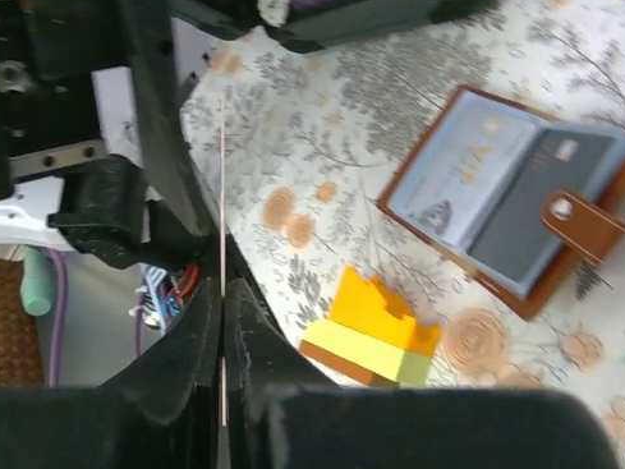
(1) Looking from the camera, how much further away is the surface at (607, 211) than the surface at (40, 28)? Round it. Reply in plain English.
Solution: 7 cm.
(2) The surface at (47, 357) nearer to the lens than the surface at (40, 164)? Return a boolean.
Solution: false
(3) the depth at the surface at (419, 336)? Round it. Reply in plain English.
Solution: Approximately 35 cm.
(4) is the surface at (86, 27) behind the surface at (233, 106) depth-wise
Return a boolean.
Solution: false
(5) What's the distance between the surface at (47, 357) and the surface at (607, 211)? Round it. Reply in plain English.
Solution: About 68 cm, straight-line.
